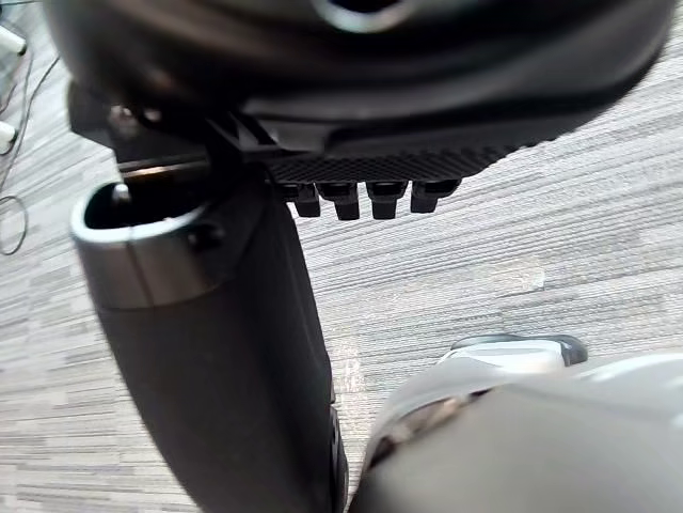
### What distance separates the point at 531,270 from the point at 361,250?
[A] 812 millimetres
[B] 509 millimetres
[C] 319 millimetres
[C] 319 millimetres

### What distance separates the point at 279,446 from the point at 36,155?
[A] 1492 millimetres
[B] 3086 millimetres
[C] 721 millimetres
[D] 6383 millimetres
[A] 1492 millimetres

### What distance separates the point at 215,262 from the point at 203,494?
[A] 8 millimetres
[B] 15 millimetres
[C] 26 millimetres
[D] 46 millimetres
[D] 46 millimetres

### Checking: how far is the point at 571,228 from my camera right now?
[A] 929 millimetres
[B] 330 millimetres
[C] 197 millimetres
[D] 554 millimetres
[D] 554 millimetres

